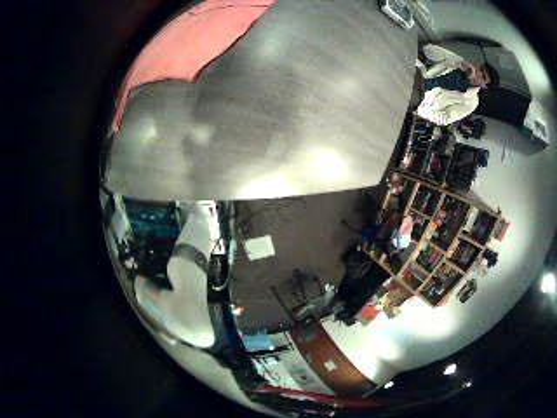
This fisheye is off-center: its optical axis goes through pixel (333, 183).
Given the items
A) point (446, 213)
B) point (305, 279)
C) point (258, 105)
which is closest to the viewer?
point (258, 105)

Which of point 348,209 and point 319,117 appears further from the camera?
point 348,209

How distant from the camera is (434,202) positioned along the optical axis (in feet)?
5.371

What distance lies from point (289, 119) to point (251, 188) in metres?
0.163

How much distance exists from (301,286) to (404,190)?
203.4 cm

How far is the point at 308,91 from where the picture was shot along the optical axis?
23.5cm

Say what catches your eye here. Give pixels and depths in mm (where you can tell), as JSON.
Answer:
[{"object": "garment", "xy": [183, 44]}, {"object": "table", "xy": [296, 105], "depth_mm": 234}]

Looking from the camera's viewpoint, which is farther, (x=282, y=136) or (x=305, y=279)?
(x=305, y=279)

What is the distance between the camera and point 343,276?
2.217m

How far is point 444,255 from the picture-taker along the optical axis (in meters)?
1.143

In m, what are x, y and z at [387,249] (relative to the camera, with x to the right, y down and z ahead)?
(0.537, 0.666, 1.179)

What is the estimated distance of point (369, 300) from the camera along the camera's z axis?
1662 millimetres

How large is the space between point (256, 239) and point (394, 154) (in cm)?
200.7

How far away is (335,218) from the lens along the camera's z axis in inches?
59.82

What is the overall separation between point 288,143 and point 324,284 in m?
2.562

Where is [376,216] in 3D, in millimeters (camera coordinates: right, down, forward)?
(689, 528, 2015)

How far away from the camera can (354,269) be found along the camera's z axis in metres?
1.660

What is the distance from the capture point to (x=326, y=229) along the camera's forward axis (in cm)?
150.0
